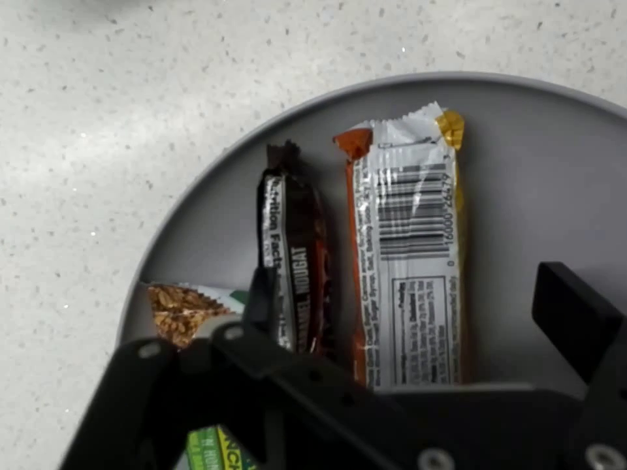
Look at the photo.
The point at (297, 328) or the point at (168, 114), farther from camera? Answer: Of the point at (297, 328) and the point at (168, 114), the more remote from the camera is the point at (168, 114).
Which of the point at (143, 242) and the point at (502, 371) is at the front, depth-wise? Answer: Weighing the point at (143, 242) against the point at (502, 371) for camera distance, the nearer is the point at (502, 371).
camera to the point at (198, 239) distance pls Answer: Judging by eye, the point at (198, 239) is 20.5 centimeters from the camera.
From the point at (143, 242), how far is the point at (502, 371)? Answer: In the real scene, the point at (143, 242) and the point at (502, 371) are separated by 16.0 centimeters, point to point.
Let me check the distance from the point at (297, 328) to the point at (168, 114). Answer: The estimated distance from the point at (168, 114) to the point at (297, 328) is 11.2 centimeters.
